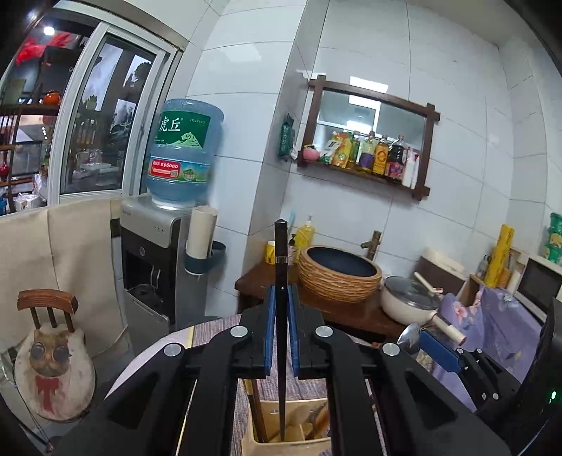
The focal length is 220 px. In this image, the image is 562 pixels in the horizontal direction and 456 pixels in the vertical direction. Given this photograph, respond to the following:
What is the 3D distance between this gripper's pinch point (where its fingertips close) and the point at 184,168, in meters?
0.680

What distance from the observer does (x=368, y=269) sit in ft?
3.107

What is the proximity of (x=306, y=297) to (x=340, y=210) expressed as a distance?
531 mm

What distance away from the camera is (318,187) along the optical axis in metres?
1.137

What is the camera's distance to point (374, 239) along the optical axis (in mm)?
1012

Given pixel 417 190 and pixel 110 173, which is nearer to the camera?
pixel 110 173

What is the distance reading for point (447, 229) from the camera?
96.3 centimetres

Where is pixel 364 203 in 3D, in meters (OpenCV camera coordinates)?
(0.441, -0.170, 1.085)

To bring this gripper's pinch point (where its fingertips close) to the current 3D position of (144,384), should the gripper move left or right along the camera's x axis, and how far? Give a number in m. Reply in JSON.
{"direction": "left", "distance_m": 0.044}

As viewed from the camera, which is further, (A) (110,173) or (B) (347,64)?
(B) (347,64)

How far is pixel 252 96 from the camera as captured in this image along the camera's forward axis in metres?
0.745

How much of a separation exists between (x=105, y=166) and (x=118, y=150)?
0.093 metres

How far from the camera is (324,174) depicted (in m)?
1.117

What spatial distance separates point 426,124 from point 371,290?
0.937 m

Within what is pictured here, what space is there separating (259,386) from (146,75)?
1182 mm

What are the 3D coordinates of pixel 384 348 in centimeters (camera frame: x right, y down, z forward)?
(3.8, 4.2, 6.5)

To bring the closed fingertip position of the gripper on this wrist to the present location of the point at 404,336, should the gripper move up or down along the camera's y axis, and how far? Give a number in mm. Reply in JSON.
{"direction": "down", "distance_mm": 47}

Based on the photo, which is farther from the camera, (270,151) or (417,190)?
(417,190)

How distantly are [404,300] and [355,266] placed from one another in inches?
13.90

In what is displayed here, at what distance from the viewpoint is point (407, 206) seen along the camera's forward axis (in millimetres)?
1017

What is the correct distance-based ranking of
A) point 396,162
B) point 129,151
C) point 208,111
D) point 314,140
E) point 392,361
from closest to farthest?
1. point 392,361
2. point 208,111
3. point 129,151
4. point 396,162
5. point 314,140

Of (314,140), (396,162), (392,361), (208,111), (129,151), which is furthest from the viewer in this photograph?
(314,140)

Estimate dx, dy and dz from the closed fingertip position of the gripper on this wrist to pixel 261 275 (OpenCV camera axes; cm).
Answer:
(-8.7, 14.4, 81.7)

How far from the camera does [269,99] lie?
731 millimetres

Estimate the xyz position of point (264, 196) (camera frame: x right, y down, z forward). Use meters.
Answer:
(-0.074, -0.168, 0.919)

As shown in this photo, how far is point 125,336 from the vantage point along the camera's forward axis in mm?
819

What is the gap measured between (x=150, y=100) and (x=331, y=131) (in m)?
0.928
